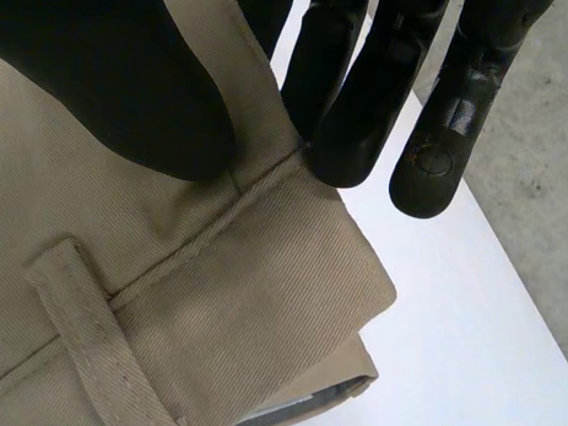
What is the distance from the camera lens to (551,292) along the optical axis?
2.101 ft

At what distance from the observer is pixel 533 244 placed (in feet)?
2.130

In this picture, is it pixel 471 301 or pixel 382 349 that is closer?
pixel 382 349

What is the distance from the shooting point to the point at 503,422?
437mm

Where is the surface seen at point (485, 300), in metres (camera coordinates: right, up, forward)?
(0.224, -0.097, 0.544)

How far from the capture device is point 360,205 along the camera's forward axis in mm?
454

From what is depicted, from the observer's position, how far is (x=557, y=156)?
2.033ft

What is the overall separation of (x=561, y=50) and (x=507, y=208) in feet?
0.687

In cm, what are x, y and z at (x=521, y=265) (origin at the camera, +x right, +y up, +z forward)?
(32.1, -7.1, 65.9)

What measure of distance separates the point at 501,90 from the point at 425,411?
1.533 ft

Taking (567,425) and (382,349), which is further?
(567,425)

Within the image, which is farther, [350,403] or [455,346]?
[455,346]

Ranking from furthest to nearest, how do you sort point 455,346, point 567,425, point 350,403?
point 567,425 > point 455,346 > point 350,403

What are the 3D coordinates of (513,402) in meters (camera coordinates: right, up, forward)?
(0.221, -0.182, 0.470)

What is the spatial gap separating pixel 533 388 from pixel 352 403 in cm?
31.0

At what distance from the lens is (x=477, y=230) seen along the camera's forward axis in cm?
63.6

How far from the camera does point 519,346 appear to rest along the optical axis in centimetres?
54.9

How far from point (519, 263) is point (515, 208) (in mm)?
75

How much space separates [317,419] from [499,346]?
30.6 centimetres

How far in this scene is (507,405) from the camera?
1.506 feet

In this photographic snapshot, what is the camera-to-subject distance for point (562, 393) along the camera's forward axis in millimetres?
572

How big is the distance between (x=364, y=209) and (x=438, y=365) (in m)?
0.150

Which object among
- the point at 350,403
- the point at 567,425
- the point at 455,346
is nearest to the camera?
the point at 350,403
